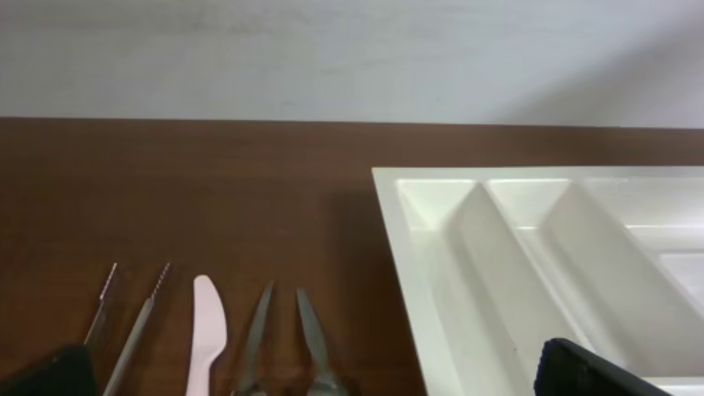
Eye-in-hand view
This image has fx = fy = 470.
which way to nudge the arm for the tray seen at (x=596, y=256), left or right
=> right
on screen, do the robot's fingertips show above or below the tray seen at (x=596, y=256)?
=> below
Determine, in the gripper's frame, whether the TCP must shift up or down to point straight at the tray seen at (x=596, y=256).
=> down
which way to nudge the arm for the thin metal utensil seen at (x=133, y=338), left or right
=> left
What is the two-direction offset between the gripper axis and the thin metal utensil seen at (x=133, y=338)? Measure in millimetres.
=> left 123 millimetres, down 147 millimetres
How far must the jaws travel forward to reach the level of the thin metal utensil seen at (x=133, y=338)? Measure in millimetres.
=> 167 millimetres
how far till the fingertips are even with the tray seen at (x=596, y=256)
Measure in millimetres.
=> 237 millimetres
